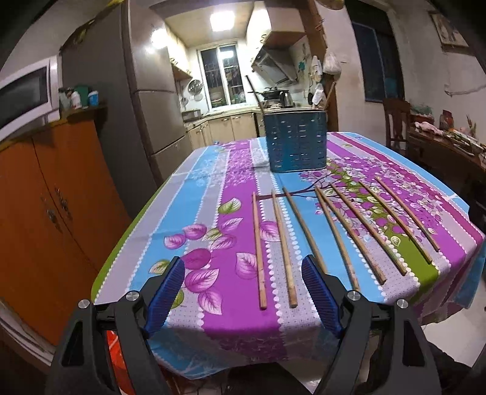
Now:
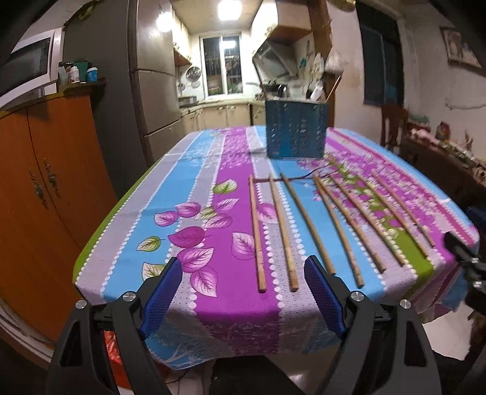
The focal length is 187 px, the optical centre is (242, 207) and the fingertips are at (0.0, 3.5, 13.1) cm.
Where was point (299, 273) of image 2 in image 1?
[298, 290]
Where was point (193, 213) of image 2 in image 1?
[199, 235]
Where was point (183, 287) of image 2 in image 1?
[192, 307]
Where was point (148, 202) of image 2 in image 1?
[157, 225]
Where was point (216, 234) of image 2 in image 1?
[221, 255]
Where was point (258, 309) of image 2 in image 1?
[260, 325]
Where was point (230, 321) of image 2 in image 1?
[235, 335]
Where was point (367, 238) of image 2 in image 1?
[368, 248]
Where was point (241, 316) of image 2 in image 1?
[244, 331]
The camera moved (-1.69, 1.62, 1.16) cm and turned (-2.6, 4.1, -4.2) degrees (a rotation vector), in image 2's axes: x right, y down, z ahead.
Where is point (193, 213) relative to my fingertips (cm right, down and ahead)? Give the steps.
Match in image 1: (199, 235)
Lens distortion: too large to triangulate
Depth ≈ 27.1 cm
Right of the camera ≈ -7.3 cm
Down from the camera ≈ 1.0 cm
Offset = (right, down, depth) − fingertips = (-7.3, 1.0, 27.1) − (0.0, 3.5, 13.1) = (-7.3, -2.5, 14.0) cm
Would closing now pinch that exact spot? no
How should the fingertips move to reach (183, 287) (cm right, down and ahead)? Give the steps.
Match in image 1: (192, 307)
Lens distortion: too large to triangulate
Depth ≈ 16.9 cm
Right of the camera ≈ -5.9 cm
Down from the camera ≈ 8.1 cm
Offset = (right, down, depth) − fingertips = (-5.9, 8.1, 16.9) − (0.0, 3.5, 13.1) = (-5.9, 4.6, 3.8) cm
Would closing now pinch that exact spot? no
